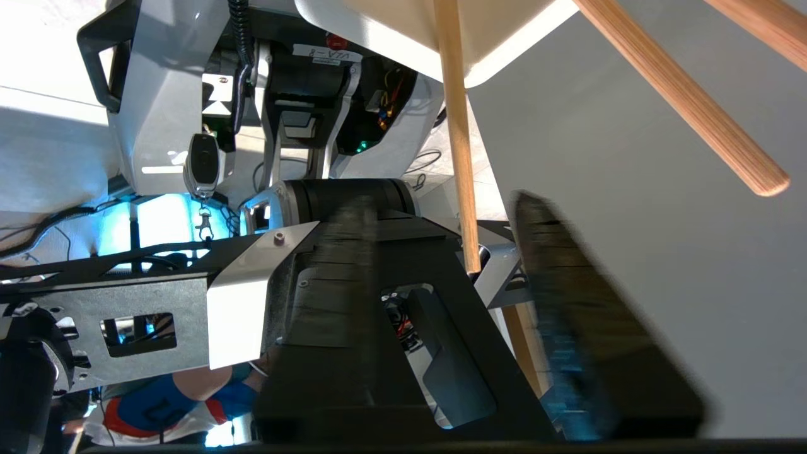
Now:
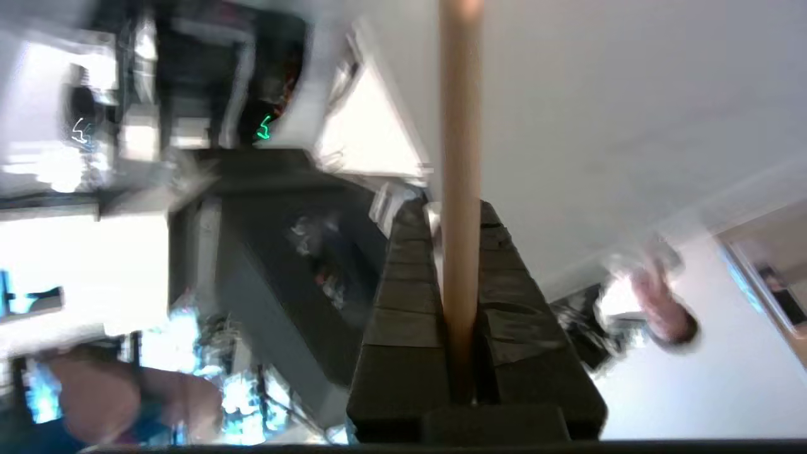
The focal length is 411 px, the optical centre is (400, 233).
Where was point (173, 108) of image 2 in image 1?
[283, 119]
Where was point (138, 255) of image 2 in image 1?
[240, 305]
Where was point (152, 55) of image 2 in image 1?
[266, 73]
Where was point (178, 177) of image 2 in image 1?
[282, 224]
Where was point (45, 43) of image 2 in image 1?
[178, 69]
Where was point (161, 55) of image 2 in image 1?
[276, 71]
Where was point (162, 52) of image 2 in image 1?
[277, 69]
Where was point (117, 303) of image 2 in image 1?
[219, 342]
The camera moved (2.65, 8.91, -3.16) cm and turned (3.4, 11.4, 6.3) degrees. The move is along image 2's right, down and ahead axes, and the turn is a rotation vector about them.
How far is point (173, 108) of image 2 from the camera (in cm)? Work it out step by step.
Match in image 1: (283, 119)
Lens distortion: small
Corrected for the turn = (283, 119) rotated by (-3.4, -11.4, -6.3) degrees = (179, 156)
Parallax in y = 156 - 108 = 48 px
Pixels from centre = 156 - 233 = -77 px
Depth = (focal length * move down - pixels from centre * move ahead) / parallax = (411 * 8.91 - (-77) * (-3.16)) / 48 = (3662.01 - 243.32) / 48 = 3418.69 / 48 = 71.2 cm
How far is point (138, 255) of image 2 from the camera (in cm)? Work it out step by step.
Match in image 1: (240, 305)
Lens distortion: small
Corrected for the turn = (240, 305) rotated by (-3.4, -11.4, -6.3) degrees = (145, 364)
Parallax in y = 364 - 255 = 109 px
Pixels from centre = 364 - 233 = 131 px
Depth = (focal length * move down - pixels from centre * move ahead) / parallax = (411 * 8.91 - 131 * (-3.16)) / 109 = (3662.01 - (-413.96)) / 109 = 4075.97 / 109 = 37.4 cm
